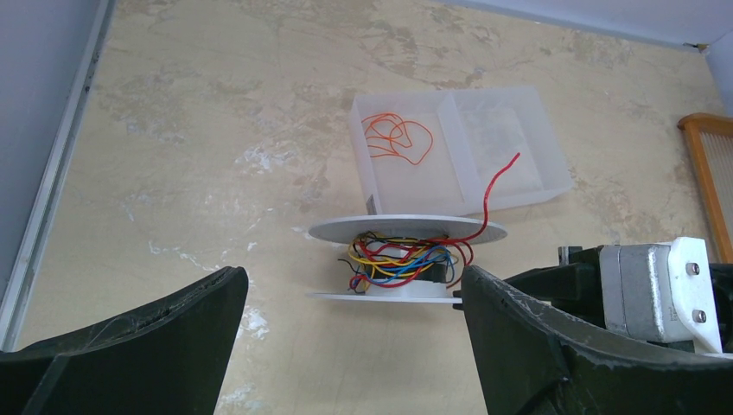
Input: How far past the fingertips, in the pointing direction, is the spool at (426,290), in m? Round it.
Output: Roughly 0.09 m.
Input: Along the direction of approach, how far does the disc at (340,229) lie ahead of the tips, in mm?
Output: Roughly 141 mm.
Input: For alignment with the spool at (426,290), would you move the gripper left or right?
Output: Right.
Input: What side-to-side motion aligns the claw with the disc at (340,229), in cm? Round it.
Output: 2 cm to the left.
